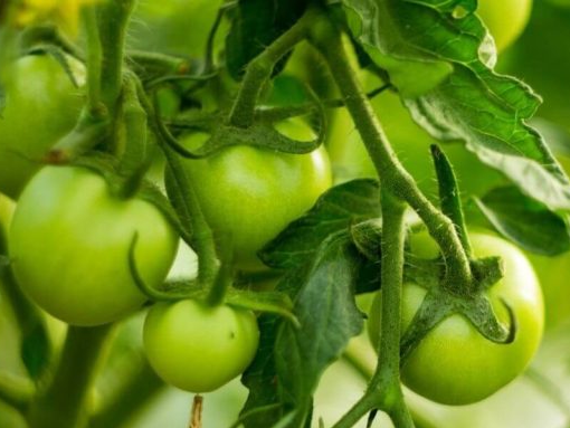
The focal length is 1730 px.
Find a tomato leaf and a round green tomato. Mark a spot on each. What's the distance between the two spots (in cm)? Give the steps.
Tomato leaf: at (313, 302), depth ≈ 50.2 cm
Round green tomato: at (463, 343), depth ≈ 52.5 cm
Difference in the image plane ≈ 4.6 cm
Depth difference = 52.5 - 50.2 = 2.3 cm
Total distance = sqrt(difference in the image plane^2 + depth difference^2) = sqrt(4.6^2 + 2.3^2) = 5.1 cm
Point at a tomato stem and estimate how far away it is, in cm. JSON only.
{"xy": [386, 152], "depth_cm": 51.1}
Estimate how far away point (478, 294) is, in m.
0.523
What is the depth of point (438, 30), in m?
0.517
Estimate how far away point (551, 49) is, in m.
0.820
